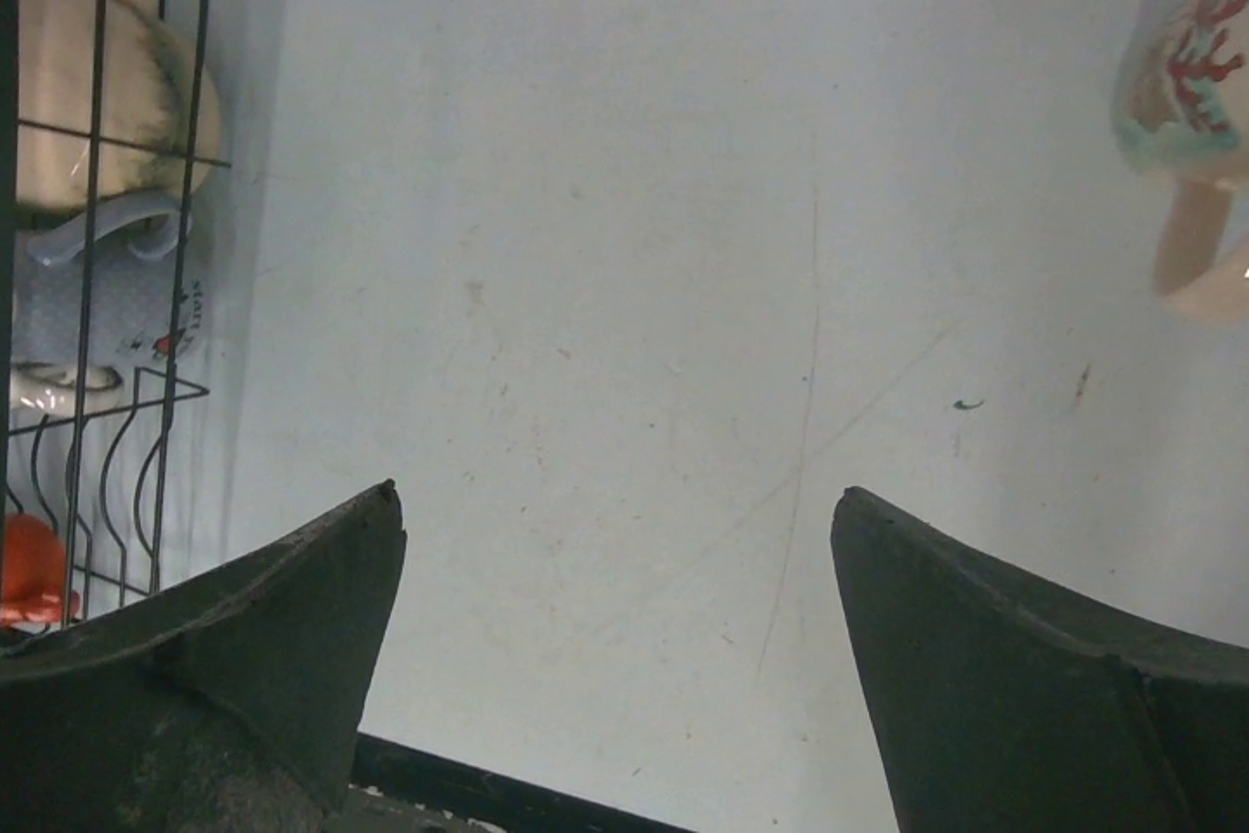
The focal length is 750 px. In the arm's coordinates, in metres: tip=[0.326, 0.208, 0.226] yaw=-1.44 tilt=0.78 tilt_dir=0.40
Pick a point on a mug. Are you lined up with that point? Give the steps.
Mug: at (1232, 99)
Where the gripper would land if lowered vertically: (735, 389)
Gap right in the image ~ 0.149 m
Gap up in the image ~ 0.096 m
Image right, in the arm's axes = (cos(yaw), sin(yaw)) = (cos(-1.44), sin(-1.44)) = (0.130, -0.991)
Image up, in the arm's axes = (-sin(yaw), cos(yaw)) = (0.991, 0.130)
Move = gap right * image right + gap up * image up = 0.149 * (0.130, -0.991) + 0.096 * (0.991, 0.130) = (0.115, -0.135) m
Goal = tip + move = (0.326, 0.208) + (0.115, -0.135) = (0.441, 0.073) m
Length of the move = sqrt(0.115**2 + (-0.135)**2) = 0.177 m
Lined up (within 0.02 m)? 0.177 >= 0.02, so no
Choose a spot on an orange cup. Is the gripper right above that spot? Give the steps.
Orange cup: at (32, 571)
Where the gripper would land if lowered vertically: (735, 389)
Gap right in the image ~ -0.391 m
Gap up in the image ~ -0.111 m
Image right, in the arm's axes = (cos(yaw), sin(yaw)) = (cos(-1.44), sin(-1.44)) = (0.130, -0.991)
Image up, in the arm's axes = (-sin(yaw), cos(yaw)) = (0.991, 0.130)
Move = gap right * image right + gap up * image up = -0.391 * (0.130, -0.991) + (-0.111) * (0.991, 0.130) = (-0.161, 0.373) m
Goal = tip + move = (0.326, 0.208) + (-0.161, 0.373) = (0.165, 0.581) m
Length of the move = sqrt((-0.161)**2 + 0.373**2) = 0.406 m
Lined up (within 0.02 m)? 0.406 >= 0.02, so no
